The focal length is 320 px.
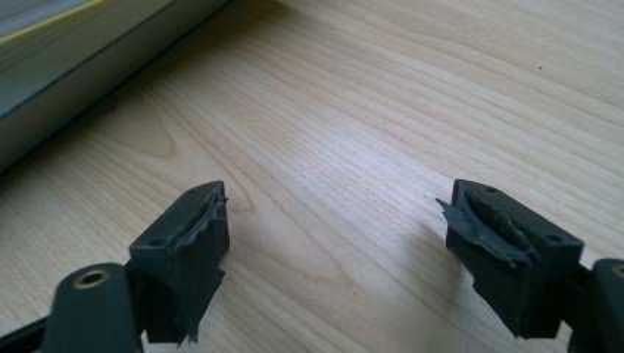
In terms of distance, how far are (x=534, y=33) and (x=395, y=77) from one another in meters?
0.08

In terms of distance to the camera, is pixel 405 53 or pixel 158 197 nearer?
pixel 158 197

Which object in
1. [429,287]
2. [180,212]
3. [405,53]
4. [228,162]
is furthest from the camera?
[405,53]

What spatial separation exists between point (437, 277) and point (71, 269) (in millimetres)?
114

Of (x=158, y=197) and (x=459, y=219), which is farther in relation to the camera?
(x=158, y=197)

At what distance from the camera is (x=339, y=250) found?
0.10 m

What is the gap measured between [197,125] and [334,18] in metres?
0.09

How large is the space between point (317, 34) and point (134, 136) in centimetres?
9.7

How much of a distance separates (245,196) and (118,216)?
0.04 m

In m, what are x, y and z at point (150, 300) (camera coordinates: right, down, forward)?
(-0.031, 0.024, 0.061)

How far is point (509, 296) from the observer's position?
0.07 meters

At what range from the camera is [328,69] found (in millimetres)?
146

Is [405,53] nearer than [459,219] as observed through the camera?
No

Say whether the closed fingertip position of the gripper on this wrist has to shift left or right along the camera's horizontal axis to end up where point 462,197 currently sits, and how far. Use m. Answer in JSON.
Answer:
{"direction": "right", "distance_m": 0.031}

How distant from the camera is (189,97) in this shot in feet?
0.45

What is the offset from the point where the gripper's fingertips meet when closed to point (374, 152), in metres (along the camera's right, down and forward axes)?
(0.015, -0.016, 0.011)

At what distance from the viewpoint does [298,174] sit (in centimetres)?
11.8

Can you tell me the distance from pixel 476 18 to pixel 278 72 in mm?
111

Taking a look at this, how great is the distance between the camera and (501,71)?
148mm

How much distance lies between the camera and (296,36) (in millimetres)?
158

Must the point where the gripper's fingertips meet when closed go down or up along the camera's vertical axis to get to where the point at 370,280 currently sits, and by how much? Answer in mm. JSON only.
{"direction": "down", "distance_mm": 26}

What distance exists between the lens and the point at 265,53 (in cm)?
15.1

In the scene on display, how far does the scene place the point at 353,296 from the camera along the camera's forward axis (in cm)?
9.6

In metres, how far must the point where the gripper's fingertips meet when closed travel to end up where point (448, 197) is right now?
0.04

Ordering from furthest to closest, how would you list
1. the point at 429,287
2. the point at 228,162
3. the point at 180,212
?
the point at 228,162 → the point at 429,287 → the point at 180,212

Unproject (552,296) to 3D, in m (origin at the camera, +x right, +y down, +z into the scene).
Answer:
(0.046, 0.023, 0.061)

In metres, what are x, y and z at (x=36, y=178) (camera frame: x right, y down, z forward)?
(-0.099, 0.001, 0.115)
